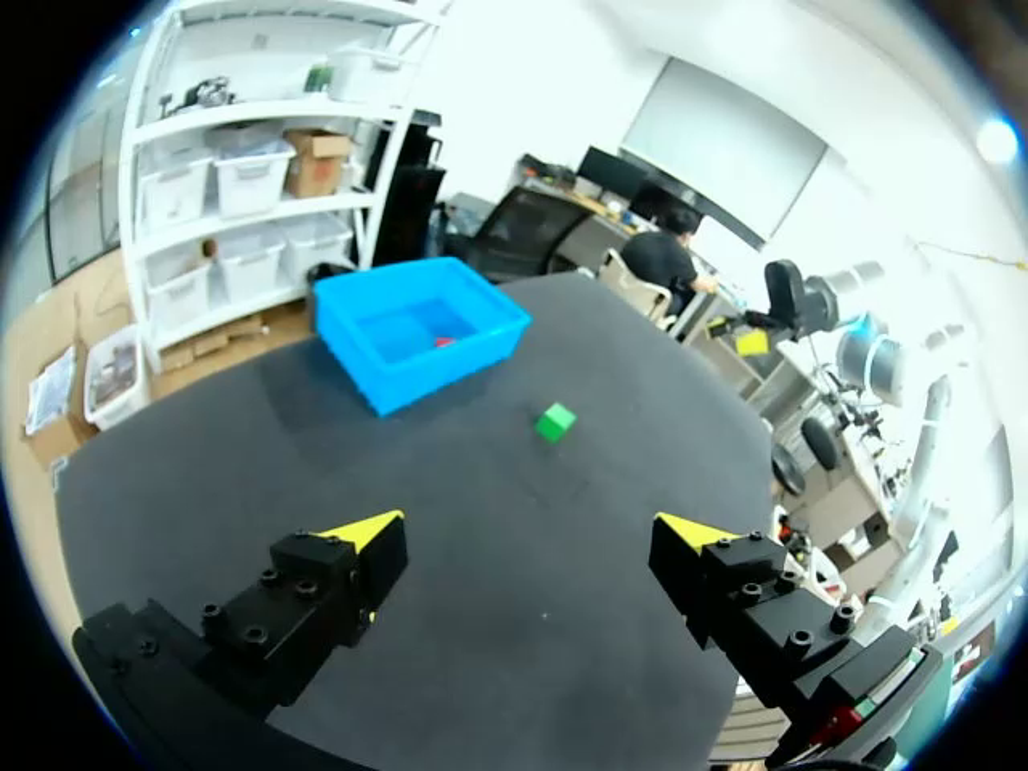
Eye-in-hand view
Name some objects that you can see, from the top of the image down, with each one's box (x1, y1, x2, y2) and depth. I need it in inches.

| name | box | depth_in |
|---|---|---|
| brown cardboard box | [286, 130, 352, 198] | 34.7 |
| computer monitor | [578, 146, 647, 201] | 99.9 |
| computer monitor | [630, 182, 692, 225] | 99.2 |
| black office chair | [443, 188, 591, 283] | 52.0 |
| white plastic storage box | [279, 214, 353, 284] | 44.9 |
| beige chair | [598, 249, 676, 331] | 68.0 |
| blue plastic bin | [315, 257, 532, 416] | 16.6 |
| green cube | [535, 403, 577, 443] | 15.3 |

